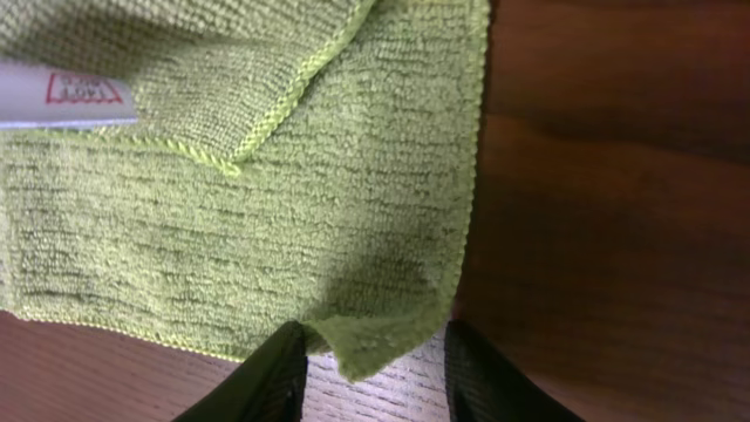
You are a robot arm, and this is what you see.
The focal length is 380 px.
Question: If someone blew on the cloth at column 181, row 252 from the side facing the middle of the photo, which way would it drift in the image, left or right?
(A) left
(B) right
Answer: A

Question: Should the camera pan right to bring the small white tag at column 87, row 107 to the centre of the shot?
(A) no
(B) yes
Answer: A

